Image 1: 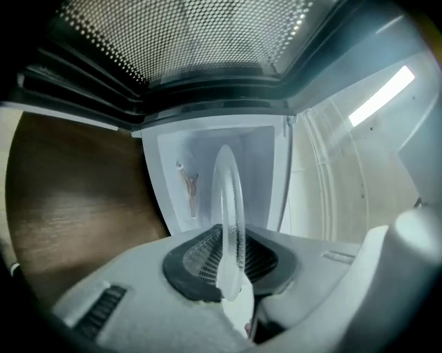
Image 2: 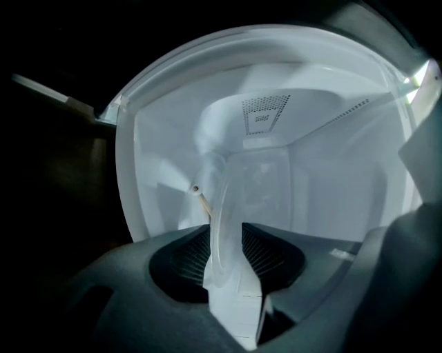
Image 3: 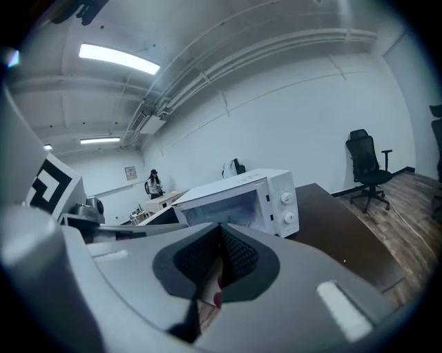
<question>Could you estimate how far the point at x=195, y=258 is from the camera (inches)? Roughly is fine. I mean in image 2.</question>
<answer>3 inches.</answer>
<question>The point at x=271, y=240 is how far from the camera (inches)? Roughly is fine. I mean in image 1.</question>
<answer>3 inches.</answer>
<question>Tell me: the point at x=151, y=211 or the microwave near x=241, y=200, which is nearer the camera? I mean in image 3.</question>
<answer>The microwave near x=241, y=200.</answer>
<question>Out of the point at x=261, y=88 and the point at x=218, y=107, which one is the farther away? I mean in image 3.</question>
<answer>The point at x=218, y=107.</answer>
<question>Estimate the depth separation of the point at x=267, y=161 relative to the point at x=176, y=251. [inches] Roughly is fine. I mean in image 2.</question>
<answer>9 inches.</answer>
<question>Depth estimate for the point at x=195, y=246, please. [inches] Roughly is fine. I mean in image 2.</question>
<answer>3 inches.</answer>
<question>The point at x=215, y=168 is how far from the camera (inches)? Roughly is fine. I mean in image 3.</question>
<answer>96 inches.</answer>
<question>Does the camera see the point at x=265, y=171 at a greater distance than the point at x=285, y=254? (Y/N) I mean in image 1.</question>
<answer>Y.</answer>
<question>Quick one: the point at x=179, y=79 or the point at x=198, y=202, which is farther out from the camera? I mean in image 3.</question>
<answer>The point at x=179, y=79.</answer>
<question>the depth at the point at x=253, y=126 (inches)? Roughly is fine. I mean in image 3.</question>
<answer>73 inches.</answer>
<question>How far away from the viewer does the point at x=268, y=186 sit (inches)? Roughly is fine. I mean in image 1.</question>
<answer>6 inches.</answer>
